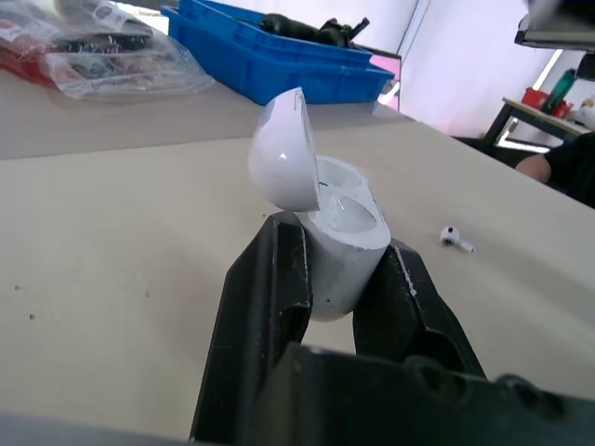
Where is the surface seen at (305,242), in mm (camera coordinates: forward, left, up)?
(72, -2, -4)

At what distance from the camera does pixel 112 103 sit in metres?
0.34

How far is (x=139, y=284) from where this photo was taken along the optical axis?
0.18 m

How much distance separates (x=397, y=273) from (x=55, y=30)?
1.338 ft

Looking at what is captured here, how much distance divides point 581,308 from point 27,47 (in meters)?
0.52

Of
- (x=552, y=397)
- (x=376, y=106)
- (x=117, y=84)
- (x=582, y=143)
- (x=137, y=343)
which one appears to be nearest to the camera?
(x=552, y=397)

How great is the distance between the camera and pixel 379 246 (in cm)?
7.3

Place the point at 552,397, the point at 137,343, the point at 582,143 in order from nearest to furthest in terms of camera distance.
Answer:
the point at 552,397
the point at 137,343
the point at 582,143

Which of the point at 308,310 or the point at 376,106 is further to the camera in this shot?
the point at 376,106

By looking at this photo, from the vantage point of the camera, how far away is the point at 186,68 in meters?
0.42

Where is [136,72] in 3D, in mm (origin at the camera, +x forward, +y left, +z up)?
(368, 163, 153)

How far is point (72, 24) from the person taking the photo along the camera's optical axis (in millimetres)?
356

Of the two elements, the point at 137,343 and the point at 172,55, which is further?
the point at 172,55

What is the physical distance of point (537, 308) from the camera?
27.8cm

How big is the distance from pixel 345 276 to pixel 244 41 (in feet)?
1.48

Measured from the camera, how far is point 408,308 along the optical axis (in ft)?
0.21

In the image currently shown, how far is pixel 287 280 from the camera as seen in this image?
6.4 cm

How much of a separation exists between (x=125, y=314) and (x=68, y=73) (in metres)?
0.26

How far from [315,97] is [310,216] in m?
0.51

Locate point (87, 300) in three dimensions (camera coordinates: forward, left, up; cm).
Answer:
(16.4, 9.4, -3.5)

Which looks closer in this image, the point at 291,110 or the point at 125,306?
the point at 291,110

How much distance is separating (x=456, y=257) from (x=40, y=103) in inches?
14.46

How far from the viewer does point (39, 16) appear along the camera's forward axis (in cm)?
35.1
